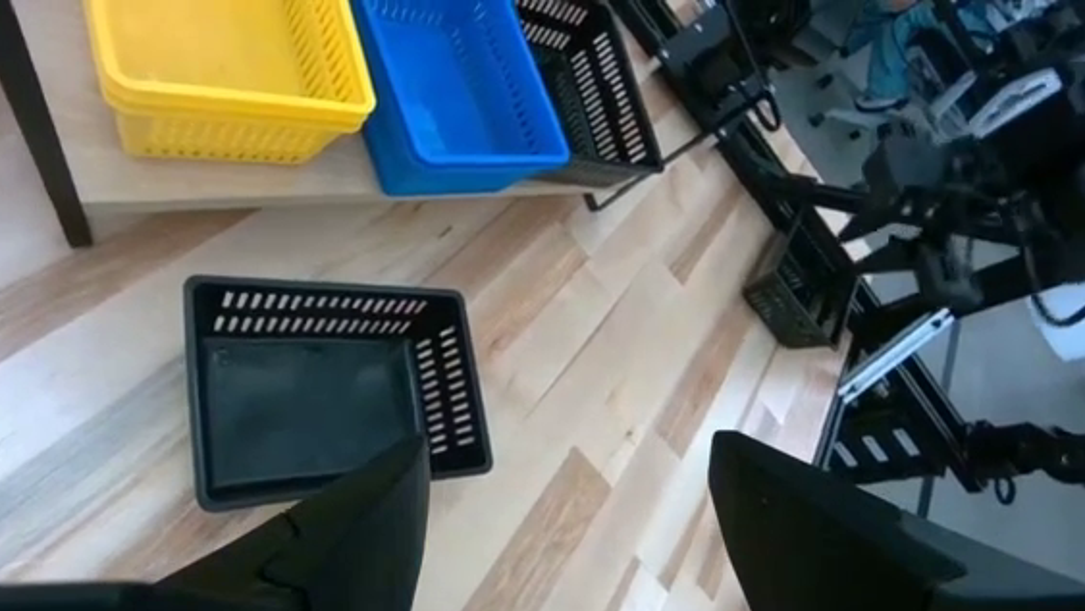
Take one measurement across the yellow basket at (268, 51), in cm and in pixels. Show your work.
Actual size ≈ 11.3 cm
Edges: (101, 81), (369, 81)
Apparent size = 369 - 101 = 268 px
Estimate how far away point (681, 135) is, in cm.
70.1
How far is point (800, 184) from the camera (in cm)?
72.7
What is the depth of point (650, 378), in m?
0.549
